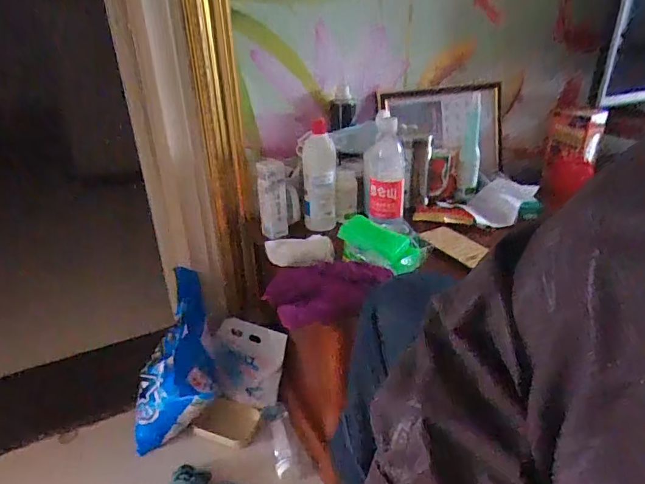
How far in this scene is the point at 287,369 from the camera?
0.954 metres

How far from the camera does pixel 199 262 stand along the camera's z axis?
3.429ft

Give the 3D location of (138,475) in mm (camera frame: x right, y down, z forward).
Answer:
(-367, 465, 930)

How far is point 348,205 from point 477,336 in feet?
1.859

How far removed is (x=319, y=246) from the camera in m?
0.759

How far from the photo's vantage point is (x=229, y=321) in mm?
948

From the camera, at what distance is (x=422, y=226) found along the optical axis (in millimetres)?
867

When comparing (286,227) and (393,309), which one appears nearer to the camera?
(393,309)

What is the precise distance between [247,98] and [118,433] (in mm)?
728

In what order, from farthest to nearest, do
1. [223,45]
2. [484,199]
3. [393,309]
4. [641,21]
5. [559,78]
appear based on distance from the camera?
[559,78]
[641,21]
[484,199]
[223,45]
[393,309]

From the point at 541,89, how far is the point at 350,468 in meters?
1.053

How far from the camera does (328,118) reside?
2.862 feet

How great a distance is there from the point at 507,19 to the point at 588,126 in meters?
0.328

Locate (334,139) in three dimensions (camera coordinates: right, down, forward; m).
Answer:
(0.022, -0.190, 0.862)

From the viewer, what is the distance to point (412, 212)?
0.927 m

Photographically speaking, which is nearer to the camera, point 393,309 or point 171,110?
point 393,309

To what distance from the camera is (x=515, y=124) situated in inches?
47.33

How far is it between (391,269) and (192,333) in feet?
1.451

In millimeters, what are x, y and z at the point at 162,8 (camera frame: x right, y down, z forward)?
(-263, -385, 768)

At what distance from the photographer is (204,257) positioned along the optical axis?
1.041 meters

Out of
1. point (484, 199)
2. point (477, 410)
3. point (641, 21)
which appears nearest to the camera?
point (477, 410)

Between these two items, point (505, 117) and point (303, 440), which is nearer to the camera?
point (303, 440)

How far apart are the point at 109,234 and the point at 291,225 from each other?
19.88 inches
